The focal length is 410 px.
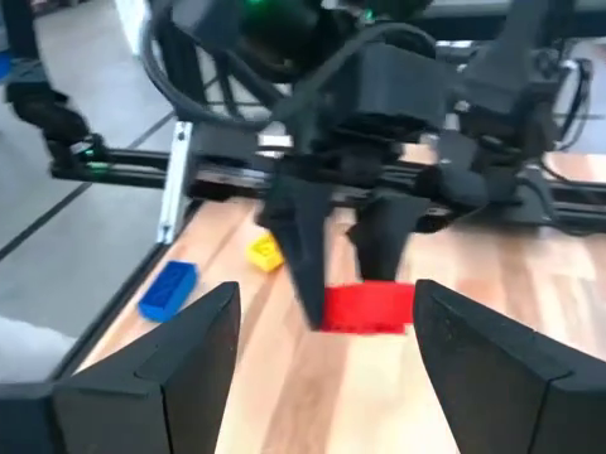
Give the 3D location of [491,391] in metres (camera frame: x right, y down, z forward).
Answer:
(0.033, 0.029, 0.073)

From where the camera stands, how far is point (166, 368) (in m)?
0.06

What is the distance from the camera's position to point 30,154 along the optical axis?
2618 millimetres

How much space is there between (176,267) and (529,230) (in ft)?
1.28

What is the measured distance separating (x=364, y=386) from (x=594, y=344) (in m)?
0.20

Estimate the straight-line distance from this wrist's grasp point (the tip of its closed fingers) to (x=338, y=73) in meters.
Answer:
0.14

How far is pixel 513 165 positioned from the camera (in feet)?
1.43

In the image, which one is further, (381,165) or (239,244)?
(239,244)

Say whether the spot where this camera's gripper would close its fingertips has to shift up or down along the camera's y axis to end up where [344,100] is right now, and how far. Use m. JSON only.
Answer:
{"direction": "up", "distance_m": 0.083}

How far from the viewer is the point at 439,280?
1.362ft

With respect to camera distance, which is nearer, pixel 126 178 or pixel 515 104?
pixel 515 104

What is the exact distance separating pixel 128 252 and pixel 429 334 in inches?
74.09

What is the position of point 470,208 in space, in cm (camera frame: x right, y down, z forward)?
(10.9, -1.2, 27.0)

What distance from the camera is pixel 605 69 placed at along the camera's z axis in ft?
9.61

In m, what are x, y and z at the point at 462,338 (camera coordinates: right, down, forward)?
(0.031, 0.022, 0.081)

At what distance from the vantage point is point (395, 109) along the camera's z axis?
0.633 feet

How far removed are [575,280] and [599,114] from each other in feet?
8.47

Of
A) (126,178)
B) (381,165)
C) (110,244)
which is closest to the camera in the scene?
(381,165)

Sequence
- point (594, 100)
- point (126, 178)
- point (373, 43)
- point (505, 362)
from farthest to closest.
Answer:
point (594, 100) → point (126, 178) → point (373, 43) → point (505, 362)

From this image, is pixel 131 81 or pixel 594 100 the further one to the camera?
pixel 131 81

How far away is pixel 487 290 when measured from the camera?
1.317 feet

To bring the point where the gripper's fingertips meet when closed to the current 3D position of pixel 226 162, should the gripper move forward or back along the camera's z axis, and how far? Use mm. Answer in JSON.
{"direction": "forward", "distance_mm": 118}

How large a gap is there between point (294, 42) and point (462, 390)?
215mm

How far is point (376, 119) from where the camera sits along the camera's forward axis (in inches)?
7.97

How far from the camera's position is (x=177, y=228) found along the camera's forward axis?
0.50 m

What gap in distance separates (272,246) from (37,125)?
0.40m

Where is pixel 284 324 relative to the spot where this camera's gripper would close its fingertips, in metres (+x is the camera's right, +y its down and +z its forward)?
(-0.024, 0.073, 0.274)
